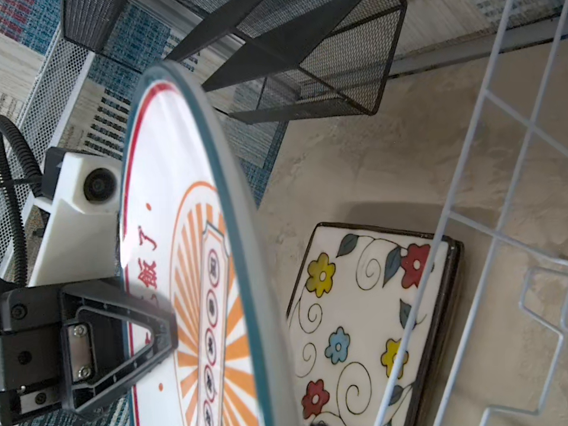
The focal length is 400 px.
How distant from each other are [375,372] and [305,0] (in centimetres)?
42.9

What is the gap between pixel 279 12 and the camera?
0.577 meters

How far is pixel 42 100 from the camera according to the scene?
628mm

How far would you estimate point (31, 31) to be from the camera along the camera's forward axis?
63.9 cm

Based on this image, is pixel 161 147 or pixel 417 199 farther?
pixel 417 199

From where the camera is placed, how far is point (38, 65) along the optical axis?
0.649m

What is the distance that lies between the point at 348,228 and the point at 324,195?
0.145m

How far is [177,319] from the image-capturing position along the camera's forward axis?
19.7 cm

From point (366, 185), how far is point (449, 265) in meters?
0.208

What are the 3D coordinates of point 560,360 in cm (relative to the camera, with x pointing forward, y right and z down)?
(28.4, 20.4, 10.1)

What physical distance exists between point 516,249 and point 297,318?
0.262 m

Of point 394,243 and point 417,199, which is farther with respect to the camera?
point 417,199

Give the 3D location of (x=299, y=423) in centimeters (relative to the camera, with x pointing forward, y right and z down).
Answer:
(6.9, 0.3, 3.4)

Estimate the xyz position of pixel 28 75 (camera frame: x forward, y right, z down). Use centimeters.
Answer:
(64.3, -39.8, -19.9)

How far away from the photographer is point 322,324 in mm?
459

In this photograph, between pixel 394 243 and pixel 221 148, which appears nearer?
pixel 221 148

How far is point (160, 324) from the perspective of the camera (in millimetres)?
205

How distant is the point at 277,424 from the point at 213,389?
0.102 meters

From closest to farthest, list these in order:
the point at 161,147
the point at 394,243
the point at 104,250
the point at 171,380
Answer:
1. the point at 161,147
2. the point at 171,380
3. the point at 104,250
4. the point at 394,243

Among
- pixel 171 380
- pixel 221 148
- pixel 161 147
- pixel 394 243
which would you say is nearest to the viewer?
pixel 221 148

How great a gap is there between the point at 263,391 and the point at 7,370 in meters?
0.207

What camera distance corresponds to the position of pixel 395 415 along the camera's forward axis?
1.108 ft

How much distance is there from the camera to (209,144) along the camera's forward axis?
9.3cm
